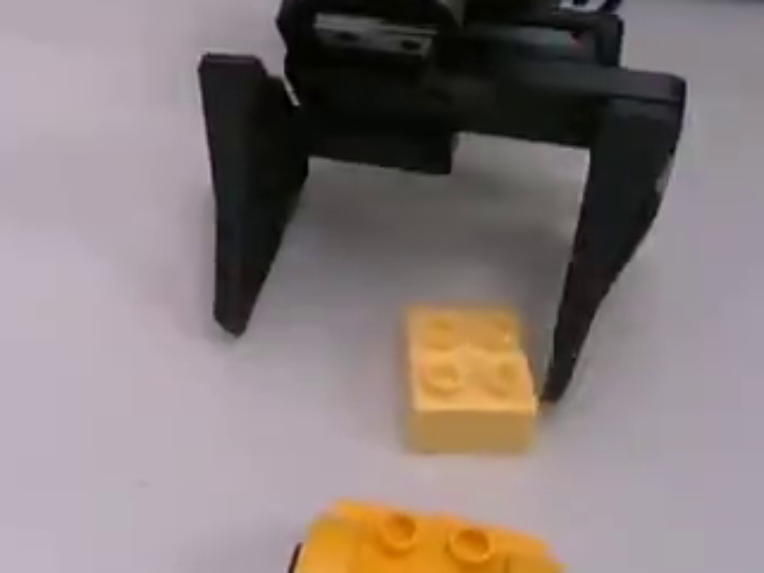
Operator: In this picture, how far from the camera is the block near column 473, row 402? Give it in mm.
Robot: ~243 mm.
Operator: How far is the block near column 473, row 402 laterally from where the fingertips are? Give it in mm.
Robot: Right: 34 mm.
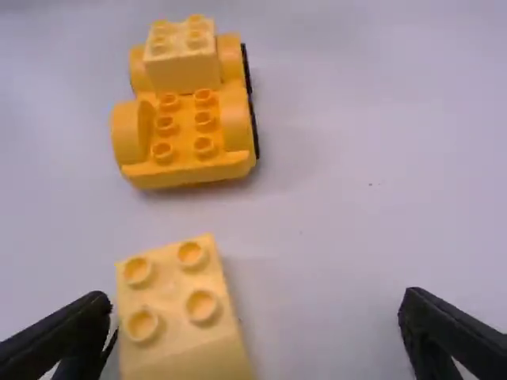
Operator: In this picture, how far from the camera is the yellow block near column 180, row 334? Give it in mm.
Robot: ~83 mm.
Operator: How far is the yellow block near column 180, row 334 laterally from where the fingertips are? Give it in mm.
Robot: Left: 21 mm.
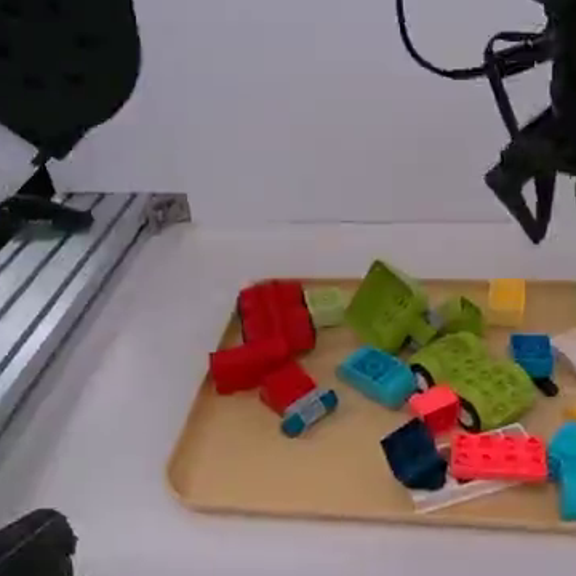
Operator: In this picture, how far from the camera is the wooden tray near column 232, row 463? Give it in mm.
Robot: ~462 mm.
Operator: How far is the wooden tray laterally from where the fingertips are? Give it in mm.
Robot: Left: 102 mm.
